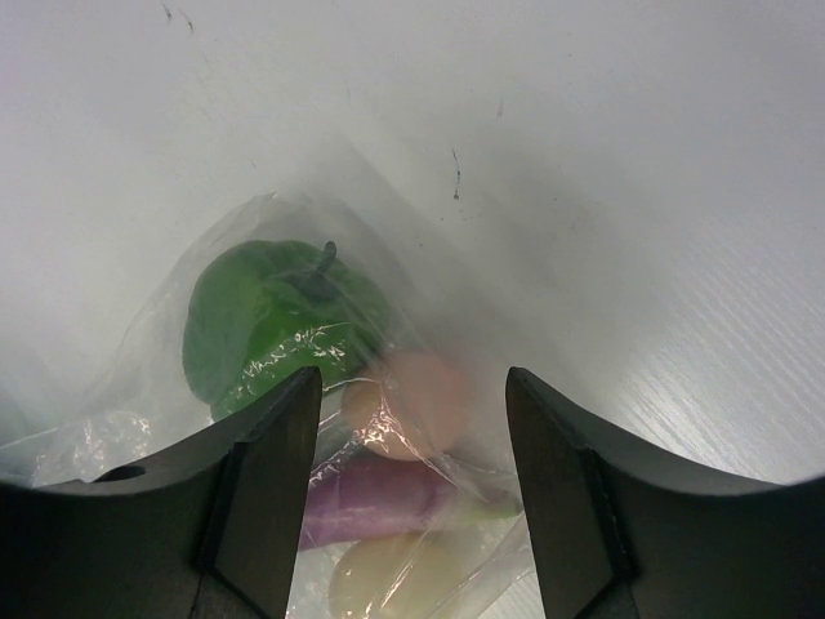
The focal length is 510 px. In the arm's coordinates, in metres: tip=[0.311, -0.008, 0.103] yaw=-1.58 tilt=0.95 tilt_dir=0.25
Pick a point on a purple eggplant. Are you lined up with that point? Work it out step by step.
Purple eggplant: at (377, 497)
Where the gripper would land if it went straight down: (482, 361)
Error right in the image ≈ -0.035 m
Error up in the image ≈ -0.054 m
Image right, in the arm's axes = (cos(yaw), sin(yaw)) = (cos(-1.58), sin(-1.58)) = (-0.009, -1.000)
Image up, in the arm's axes = (-sin(yaw), cos(yaw)) = (1.000, -0.009)
Move = error right × image right + error up × image up = -0.035 × (-0.009, -1.000) + (-0.054) × (1.000, -0.009) = (-0.054, 0.035) m
Goal = tip + move = (0.311, -0.008) + (-0.054, 0.035) = (0.257, 0.027) m
Length of the move = √((-0.054)² + 0.035²) = 0.064 m
Lined up (within 0.02 m)? 0.064 ≥ 0.02, so no
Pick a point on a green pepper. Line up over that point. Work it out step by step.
Green pepper: at (276, 308)
Where the gripper would land if it went straight down: (482, 361)
Error right in the image ≈ -0.060 m
Error up in the image ≈ 0.022 m
Image right, in the arm's axes = (cos(yaw), sin(yaw)) = (cos(-1.58), sin(-1.58)) = (-0.009, -1.000)
Image up, in the arm's axes = (-sin(yaw), cos(yaw)) = (1.000, -0.009)
Move = error right × image right + error up × image up = -0.060 × (-0.009, -1.000) + 0.022 × (1.000, -0.009) = (0.023, 0.060) m
Goal = tip + move = (0.311, -0.008) + (0.023, 0.060) = (0.334, 0.052) m
Length of the move = √(0.023² + 0.060²) = 0.064 m
Lined up to begin with (within 0.02 m)? 0.064 ≥ 0.02, so no
